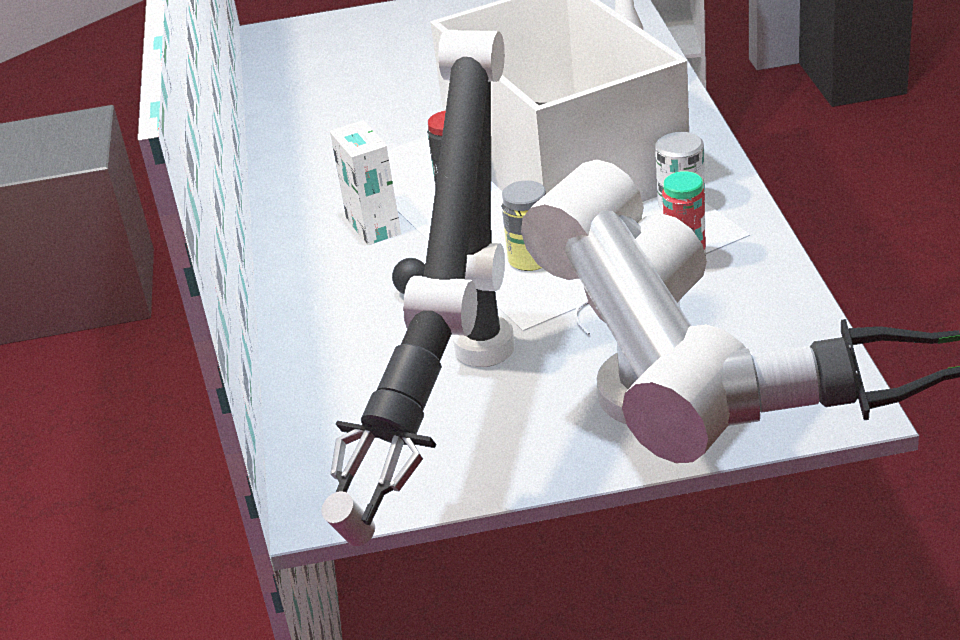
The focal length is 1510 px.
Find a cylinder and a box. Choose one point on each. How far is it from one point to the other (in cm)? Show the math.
Cylinder: pixel (347, 518), depth ≈ 162.5 cm
Box: pixel (366, 182), depth ≈ 232.3 cm
Offset across the image ≈ 42.6 cm
Depth offset = 232.3 - 162.5 = 69.8 cm
Total distance = sqrt(offset across the image^2 + depth offset^2) = sqrt(42.6^2 + 69.8^2) = 81.8 cm
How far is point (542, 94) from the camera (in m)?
2.665
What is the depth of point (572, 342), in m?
2.124
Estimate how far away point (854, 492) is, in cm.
307.6
